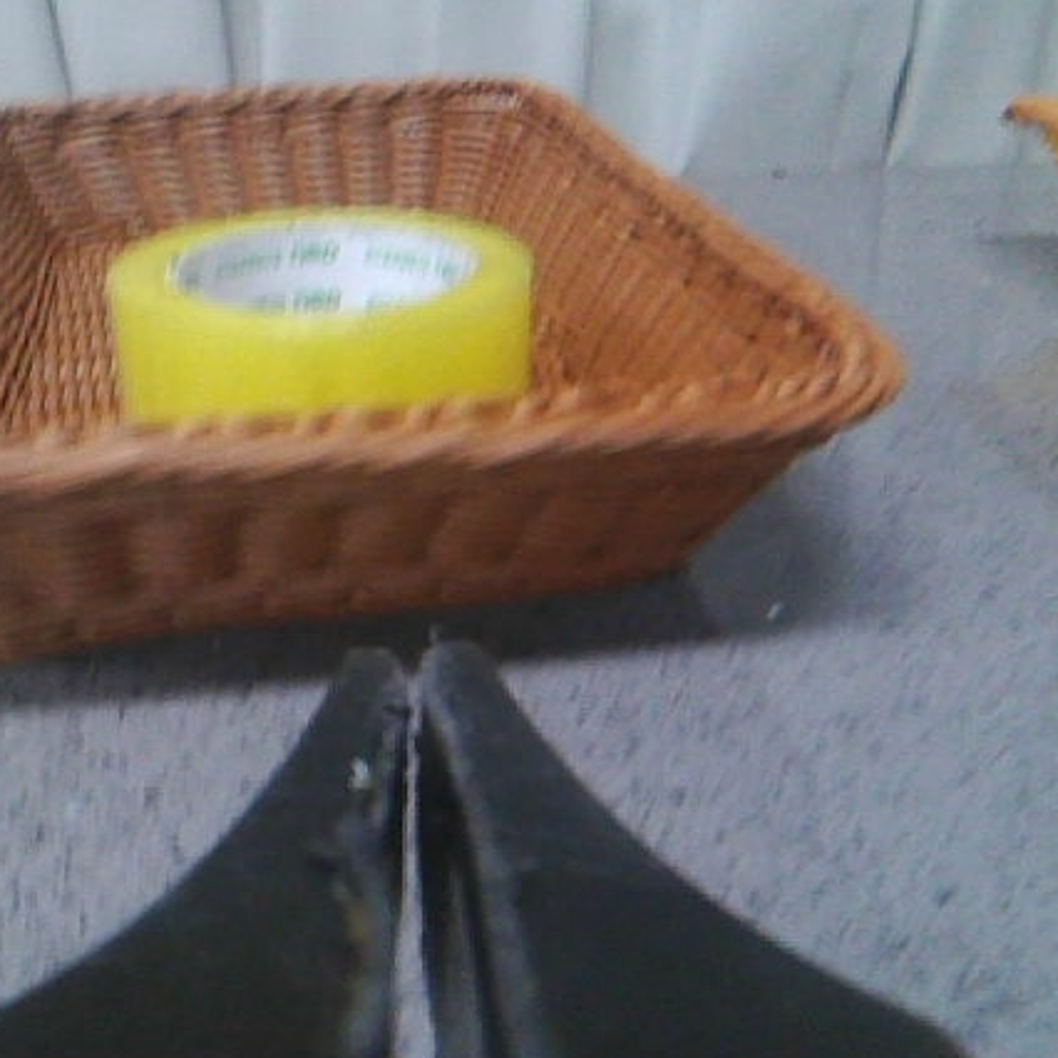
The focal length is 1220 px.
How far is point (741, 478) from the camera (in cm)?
25.8
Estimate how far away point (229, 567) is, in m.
0.26
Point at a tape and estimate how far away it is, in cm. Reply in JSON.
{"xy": [388, 281], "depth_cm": 35.8}
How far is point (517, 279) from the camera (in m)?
0.31
